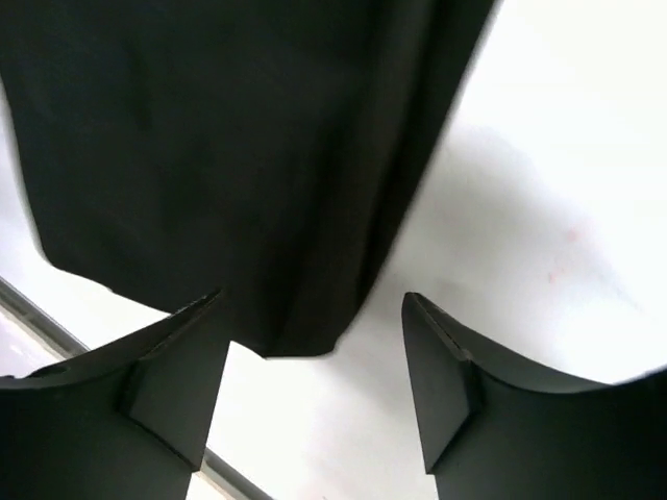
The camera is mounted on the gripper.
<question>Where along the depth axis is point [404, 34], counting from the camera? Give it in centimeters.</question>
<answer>It's about 15.4 centimetres away.</answer>
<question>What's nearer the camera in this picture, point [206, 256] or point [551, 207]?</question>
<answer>I'd say point [551, 207].</answer>
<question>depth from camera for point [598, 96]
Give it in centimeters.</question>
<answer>Point [598, 96] sits about 15.4 centimetres away.</answer>
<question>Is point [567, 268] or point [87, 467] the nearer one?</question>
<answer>Looks like point [87, 467].</answer>
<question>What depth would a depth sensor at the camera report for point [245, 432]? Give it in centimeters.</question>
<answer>About 30.6 centimetres.</answer>
